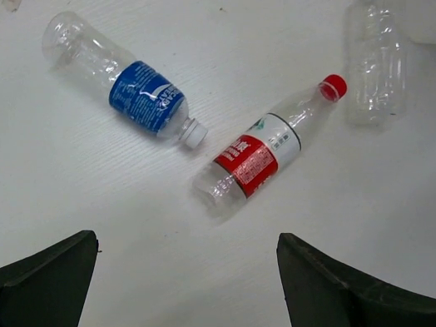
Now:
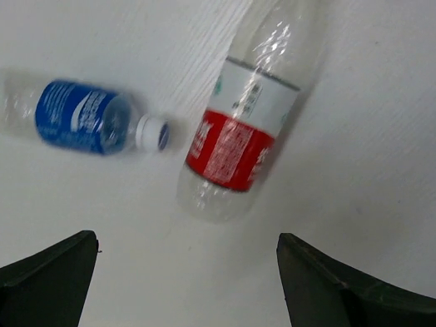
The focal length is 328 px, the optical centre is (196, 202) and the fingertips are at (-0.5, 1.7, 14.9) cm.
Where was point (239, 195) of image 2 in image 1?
[243, 198]
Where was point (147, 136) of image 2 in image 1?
[194, 134]
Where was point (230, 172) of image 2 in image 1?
[249, 179]
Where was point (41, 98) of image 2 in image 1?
[132, 65]
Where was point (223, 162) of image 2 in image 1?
[249, 170]
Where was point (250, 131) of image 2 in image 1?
[271, 159]
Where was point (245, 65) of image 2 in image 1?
[284, 121]
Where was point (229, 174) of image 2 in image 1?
[248, 179]
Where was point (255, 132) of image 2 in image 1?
[274, 161]
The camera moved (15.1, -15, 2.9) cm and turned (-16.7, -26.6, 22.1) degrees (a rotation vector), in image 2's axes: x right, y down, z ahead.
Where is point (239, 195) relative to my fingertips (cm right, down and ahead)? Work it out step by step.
Match in image 1: (243, 198)
Lens distortion: small
Without the rotation = (243, 198) rotated by (16.7, 26.6, -22.1) degrees = (401, 31)
Shift in y = 31 - 195 = -164 px
Pixels from centre = 31 - 202 = -171 px
Depth = (focal length · move down - pixels from centre · move ahead) / shift = (328 · (-15) - (-171) · 2.9) / (-164) = (-4920 - (-495.9)) / (-164) = -4424.1 / (-164) = 27.0 cm
Right of the camera = (x - centre x) · depth / focal length = (239 - 196) · 27.0 / 328 = 3.5 cm
Down from the camera = (y - centre y) · depth / focal length = (195 - 202) · 27.0 / 328 = -0.6 cm
From the fingertips = (right, down, depth) - fingertips = (3.5, -0.6, 27.0) - (-0.5, 1.7, 14.9) = (4.0, -2.3, 12.1) cm
Would closing now pinch that exact spot? no
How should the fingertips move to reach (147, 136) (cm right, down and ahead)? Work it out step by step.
Match in image 1: (194, 134)
Lens distortion: small
Without the rotation = (194, 134) rotated by (16.7, 26.6, -22.1) degrees = (309, -13)
Shift in x = 309 - 147 = 162 px
Pixels from centre = 309 - 196 = 113 px
Depth = (focal length · move right - pixels from centre · move ahead) / shift = (328 · 15.1 - 113 · 2.9) / 162 = (4952.8 - 327.7) / 162 = 4625.1 / 162 = 28.6 cm
Right of the camera = (x - centre x) · depth / focal length = (147 - 196) · 28.6 / 328 = -4.3 cm
Down from the camera = (y - centre y) · depth / focal length = (136 - 202) · 28.6 / 328 = -5.8 cm
From the fingertips = (right, down, depth) - fingertips = (-4.3, -5.8, 28.6) - (-0.5, 1.7, 14.9) = (-3.8, -7.5, 13.7) cm
Would closing now pinch that exact spot? no
